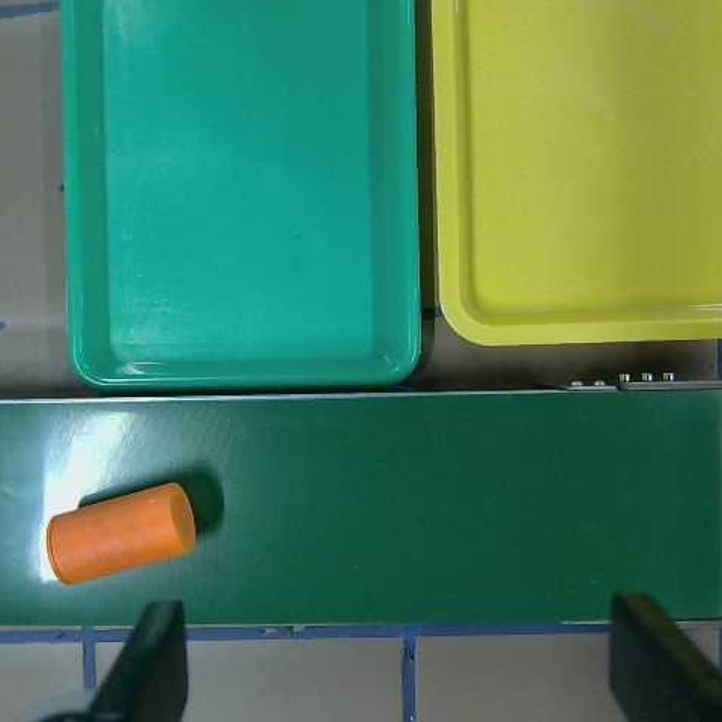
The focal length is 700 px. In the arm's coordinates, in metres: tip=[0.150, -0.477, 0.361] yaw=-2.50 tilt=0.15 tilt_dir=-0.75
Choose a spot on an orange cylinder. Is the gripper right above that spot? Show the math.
Orange cylinder: at (125, 533)
Where the gripper would land: (375, 465)
Offset right in the image ≈ -0.158 m
Offset up in the image ≈ -0.037 m
Image right, in the arm's axes = (cos(yaw), sin(yaw)) = (cos(-2.50), sin(-2.50)) = (-0.801, -0.598)
Image up, in the arm's axes = (-sin(yaw), cos(yaw)) = (0.598, -0.801)
Move = offset right × image right + offset up × image up = -0.158 × (-0.801, -0.598) + (-0.037) × (0.598, -0.801) = (0.104, 0.124) m
Target = tip + move = (0.150, -0.477) + (0.104, 0.124) = (0.254, -0.353) m
Distance to move = √(0.104² + 0.124²) = 0.162 m
Lined up (within 0.02 m)? 0.162 ≥ 0.02, so no
